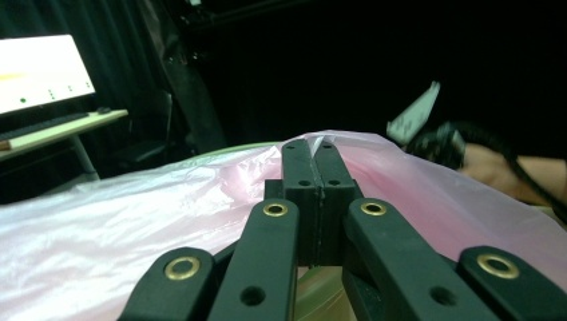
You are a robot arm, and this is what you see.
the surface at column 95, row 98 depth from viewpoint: 2.01 m
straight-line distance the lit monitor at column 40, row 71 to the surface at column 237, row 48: 1.18 m
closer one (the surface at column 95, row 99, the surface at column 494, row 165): The surface at column 494, row 165
